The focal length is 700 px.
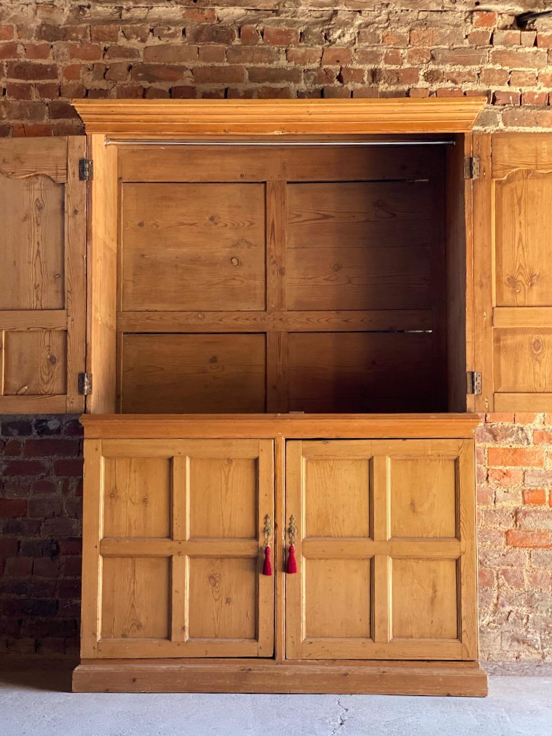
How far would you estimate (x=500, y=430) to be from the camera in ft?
10.9

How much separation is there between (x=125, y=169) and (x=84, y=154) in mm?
494

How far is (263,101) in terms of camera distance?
2850 millimetres

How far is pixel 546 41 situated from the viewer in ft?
11.2

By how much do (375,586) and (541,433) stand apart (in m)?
1.13

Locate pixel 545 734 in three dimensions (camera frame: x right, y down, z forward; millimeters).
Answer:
(966, 1311, 2520)

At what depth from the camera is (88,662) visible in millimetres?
2836

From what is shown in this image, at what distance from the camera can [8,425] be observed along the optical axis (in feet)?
11.0

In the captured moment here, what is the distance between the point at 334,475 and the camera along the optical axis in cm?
285

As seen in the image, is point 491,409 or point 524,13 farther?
point 524,13

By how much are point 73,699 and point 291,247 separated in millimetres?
2164

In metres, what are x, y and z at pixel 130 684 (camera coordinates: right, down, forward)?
(-0.58, 1.26, 2.80)

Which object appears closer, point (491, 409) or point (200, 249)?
point (491, 409)

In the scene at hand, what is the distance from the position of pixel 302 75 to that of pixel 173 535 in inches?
88.0

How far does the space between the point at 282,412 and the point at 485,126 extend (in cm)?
168

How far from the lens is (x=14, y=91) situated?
135 inches

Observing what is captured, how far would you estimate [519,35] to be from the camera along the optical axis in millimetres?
3424

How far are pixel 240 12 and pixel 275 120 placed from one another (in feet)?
2.98

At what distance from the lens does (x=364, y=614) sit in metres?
2.81

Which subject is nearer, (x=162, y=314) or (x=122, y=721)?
(x=122, y=721)

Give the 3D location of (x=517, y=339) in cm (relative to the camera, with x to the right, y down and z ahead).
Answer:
(98, -11, 284)
